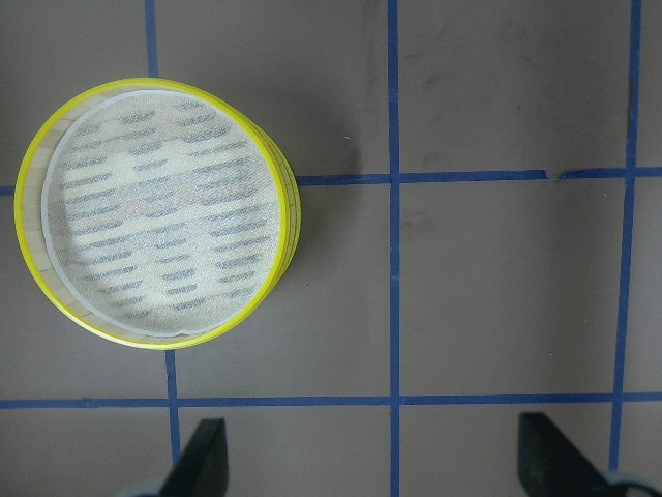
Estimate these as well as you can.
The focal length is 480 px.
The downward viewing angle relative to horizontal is 82°.
